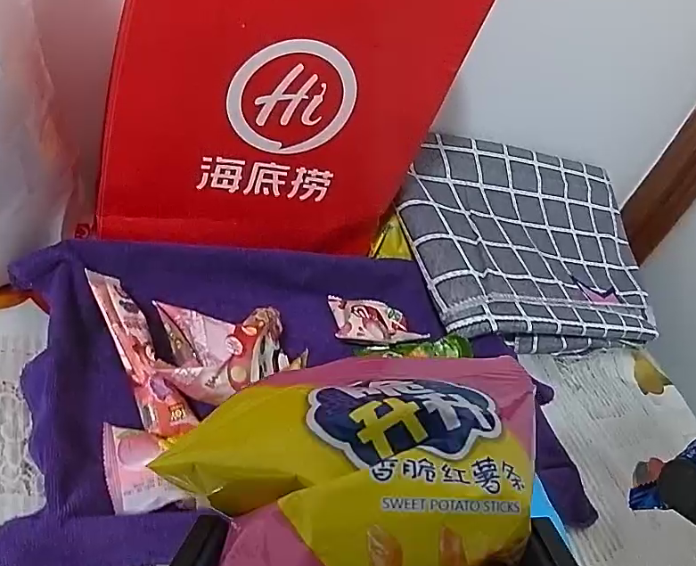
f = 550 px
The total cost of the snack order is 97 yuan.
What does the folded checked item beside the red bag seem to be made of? Fabric
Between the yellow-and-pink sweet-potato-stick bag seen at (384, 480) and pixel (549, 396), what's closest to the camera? The yellow-and-pink sweet-potato-stick bag seen at (384, 480) is the nearer one.
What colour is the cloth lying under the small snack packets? Purple
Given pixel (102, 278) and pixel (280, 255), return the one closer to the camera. Pixel (102, 278) is closer.
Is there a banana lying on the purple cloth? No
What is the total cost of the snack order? 97 yuan
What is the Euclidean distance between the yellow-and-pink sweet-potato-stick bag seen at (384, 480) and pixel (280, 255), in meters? Roughly 0.326 meters in a straight line.
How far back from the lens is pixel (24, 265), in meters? 0.312 meters or so.
